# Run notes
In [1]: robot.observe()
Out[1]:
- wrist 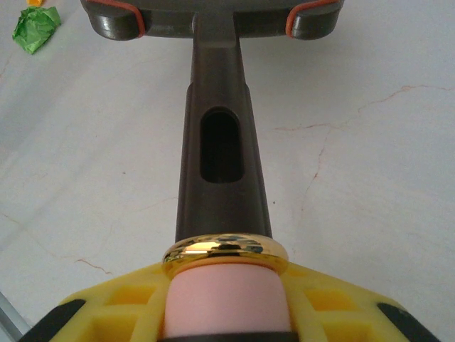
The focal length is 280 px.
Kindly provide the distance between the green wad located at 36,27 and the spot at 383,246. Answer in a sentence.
As the crow flies, the green wad located at 36,27 to the spot at 383,246 is 0.455 m.
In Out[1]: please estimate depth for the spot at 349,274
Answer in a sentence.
From the look of it, the spot at 349,274 is 0.149 m from the camera.
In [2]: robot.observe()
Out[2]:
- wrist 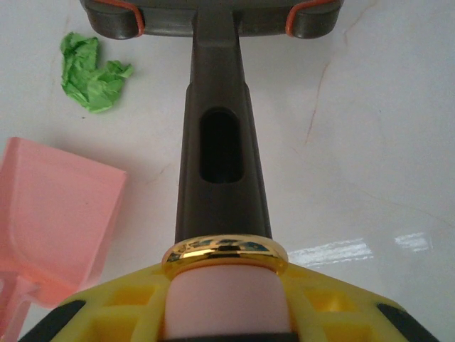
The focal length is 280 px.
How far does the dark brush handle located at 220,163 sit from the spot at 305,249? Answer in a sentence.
The distance separating the spot at 305,249 and the dark brush handle located at 220,163 is roughly 0.189 m.
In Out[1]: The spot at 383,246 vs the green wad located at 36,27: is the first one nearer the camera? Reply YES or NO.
YES
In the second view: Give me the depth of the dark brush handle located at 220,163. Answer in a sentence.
The picture puts the dark brush handle located at 220,163 at a depth of 0.080 m.
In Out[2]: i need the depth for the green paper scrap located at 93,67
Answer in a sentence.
The distance between the lens and the green paper scrap located at 93,67 is 0.262 m.
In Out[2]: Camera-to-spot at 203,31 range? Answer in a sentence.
The spot at 203,31 has a depth from the camera of 0.114 m.
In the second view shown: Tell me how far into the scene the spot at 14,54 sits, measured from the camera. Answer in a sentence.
The spot at 14,54 lies at roughly 0.303 m from the camera.
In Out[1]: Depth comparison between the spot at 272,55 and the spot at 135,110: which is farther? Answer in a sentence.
Ranking the spot at 272,55 and the spot at 135,110 by depth, the farther comes out as the spot at 135,110.
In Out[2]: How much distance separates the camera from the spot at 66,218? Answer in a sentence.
The z-distance from the camera to the spot at 66,218 is 0.295 m.
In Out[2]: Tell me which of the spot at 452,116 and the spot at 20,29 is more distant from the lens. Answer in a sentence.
Between the spot at 452,116 and the spot at 20,29, the object deeper in the scene is the spot at 20,29.
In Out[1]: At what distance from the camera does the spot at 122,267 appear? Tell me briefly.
The camera depth at the spot at 122,267 is 0.209 m.
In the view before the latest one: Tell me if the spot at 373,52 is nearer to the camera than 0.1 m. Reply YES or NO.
NO
